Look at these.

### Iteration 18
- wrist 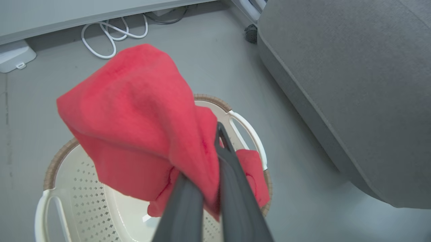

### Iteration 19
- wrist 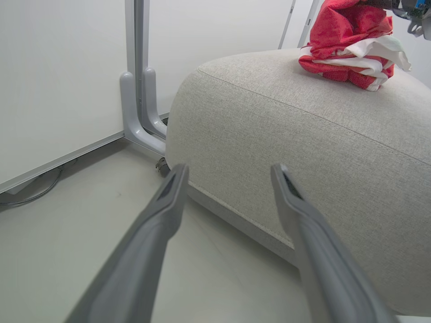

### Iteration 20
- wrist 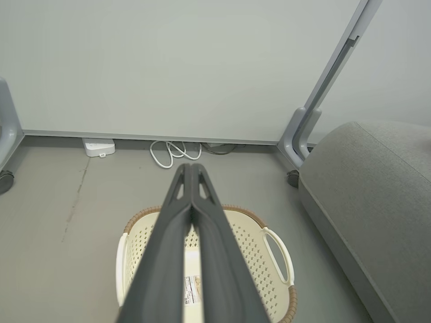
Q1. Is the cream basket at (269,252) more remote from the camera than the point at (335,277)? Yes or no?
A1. No.

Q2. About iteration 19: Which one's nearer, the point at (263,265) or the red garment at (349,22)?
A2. The red garment at (349,22).

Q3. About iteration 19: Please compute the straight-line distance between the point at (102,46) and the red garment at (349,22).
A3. 48.0 cm.

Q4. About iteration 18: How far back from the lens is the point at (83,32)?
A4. 48.1 cm.

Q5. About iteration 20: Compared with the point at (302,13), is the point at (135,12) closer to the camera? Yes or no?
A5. Yes.

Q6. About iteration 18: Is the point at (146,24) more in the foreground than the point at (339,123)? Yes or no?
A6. No.

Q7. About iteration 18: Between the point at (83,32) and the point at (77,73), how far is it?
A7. 15.1 cm.

